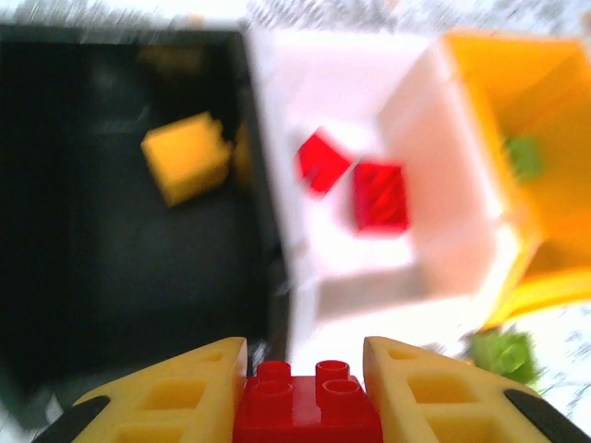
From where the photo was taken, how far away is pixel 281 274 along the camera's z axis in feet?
0.502

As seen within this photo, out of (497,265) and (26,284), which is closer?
(26,284)

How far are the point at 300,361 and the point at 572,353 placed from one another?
0.719 ft

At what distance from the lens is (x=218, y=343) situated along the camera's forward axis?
0.086m

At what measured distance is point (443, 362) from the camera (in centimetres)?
7.4

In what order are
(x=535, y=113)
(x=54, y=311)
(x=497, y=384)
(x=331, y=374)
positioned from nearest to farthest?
(x=497, y=384) < (x=331, y=374) < (x=54, y=311) < (x=535, y=113)

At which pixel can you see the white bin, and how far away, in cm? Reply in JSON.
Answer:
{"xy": [406, 120], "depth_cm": 25.0}

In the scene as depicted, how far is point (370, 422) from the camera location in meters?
0.070

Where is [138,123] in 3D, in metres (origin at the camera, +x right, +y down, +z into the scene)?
(-0.104, -0.064, 0.233)

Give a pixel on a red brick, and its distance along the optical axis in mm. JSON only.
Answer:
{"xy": [307, 411], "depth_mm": 75}

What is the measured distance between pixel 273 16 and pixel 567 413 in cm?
37.3

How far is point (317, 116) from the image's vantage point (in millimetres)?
267

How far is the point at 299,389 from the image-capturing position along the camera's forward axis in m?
0.085

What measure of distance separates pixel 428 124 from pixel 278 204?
125mm

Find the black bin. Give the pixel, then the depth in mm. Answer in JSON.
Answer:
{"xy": [111, 277], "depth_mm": 207}

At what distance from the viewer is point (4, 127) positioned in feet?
0.498

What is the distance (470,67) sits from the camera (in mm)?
242

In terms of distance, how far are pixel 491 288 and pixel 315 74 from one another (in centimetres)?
16.2

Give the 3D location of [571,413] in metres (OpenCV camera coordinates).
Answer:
(0.190, 0.133, 0.248)

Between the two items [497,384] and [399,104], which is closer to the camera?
[497,384]
